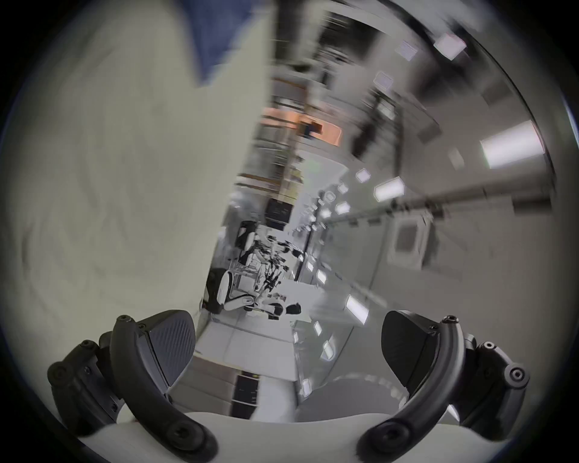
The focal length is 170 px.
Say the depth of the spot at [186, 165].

0.401 metres.

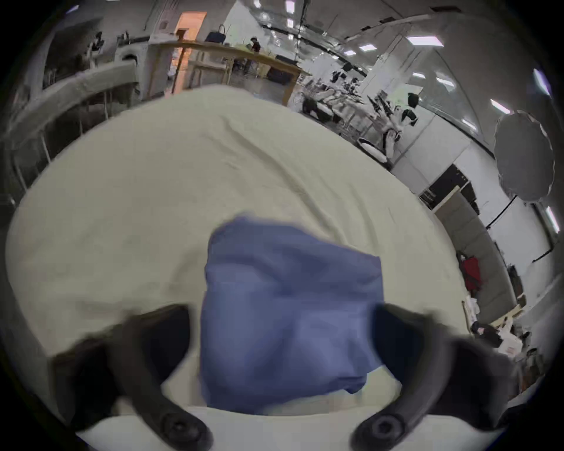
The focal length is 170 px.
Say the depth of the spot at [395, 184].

0.747 metres.

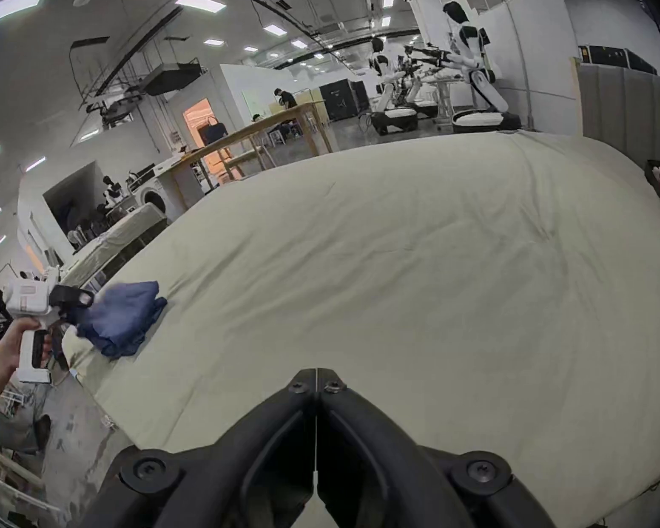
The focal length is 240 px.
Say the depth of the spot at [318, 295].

0.307 metres.

